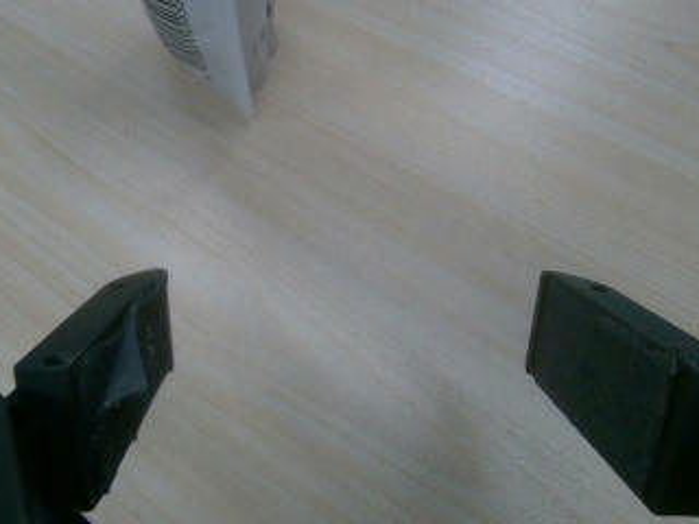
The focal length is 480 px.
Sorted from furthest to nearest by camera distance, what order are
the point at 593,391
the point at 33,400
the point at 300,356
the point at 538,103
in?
the point at 538,103
the point at 300,356
the point at 593,391
the point at 33,400

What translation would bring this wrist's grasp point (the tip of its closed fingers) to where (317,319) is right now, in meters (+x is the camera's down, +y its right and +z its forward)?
(0.010, -0.007, 0.023)

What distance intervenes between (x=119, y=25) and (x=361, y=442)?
193 millimetres

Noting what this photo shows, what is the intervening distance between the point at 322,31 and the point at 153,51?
0.227 feet

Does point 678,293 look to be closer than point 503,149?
Yes

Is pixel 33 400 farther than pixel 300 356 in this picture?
No

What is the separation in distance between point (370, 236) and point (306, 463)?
68 mm

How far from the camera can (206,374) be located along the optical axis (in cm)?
12.8

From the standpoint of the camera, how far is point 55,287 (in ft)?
0.45

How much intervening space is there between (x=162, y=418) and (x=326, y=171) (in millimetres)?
92

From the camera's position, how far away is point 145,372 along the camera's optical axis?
8.1cm

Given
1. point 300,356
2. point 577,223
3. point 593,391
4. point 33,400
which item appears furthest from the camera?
point 577,223

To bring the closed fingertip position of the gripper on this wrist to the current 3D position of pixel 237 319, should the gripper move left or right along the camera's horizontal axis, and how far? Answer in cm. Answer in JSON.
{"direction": "left", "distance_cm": 3.1}

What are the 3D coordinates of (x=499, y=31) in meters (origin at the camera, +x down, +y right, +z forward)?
(-0.092, 0.059, 0.195)

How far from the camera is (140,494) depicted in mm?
113

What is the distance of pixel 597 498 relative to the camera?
0.383 feet

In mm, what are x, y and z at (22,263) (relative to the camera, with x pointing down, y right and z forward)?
(0, -104, 142)

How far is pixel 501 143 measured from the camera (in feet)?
0.55

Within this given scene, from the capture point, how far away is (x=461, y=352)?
132 millimetres

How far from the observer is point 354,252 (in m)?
0.15

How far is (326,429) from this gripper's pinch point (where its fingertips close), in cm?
3.8

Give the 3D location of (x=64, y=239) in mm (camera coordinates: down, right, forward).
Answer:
(-7, -93, 146)

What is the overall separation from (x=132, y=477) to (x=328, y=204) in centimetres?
9.6

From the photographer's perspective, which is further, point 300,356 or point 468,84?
point 468,84

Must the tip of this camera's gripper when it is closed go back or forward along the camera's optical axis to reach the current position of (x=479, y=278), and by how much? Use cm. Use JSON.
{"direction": "forward", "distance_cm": 3.0}

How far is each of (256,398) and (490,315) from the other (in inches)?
2.71

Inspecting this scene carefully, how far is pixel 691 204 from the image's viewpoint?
158mm
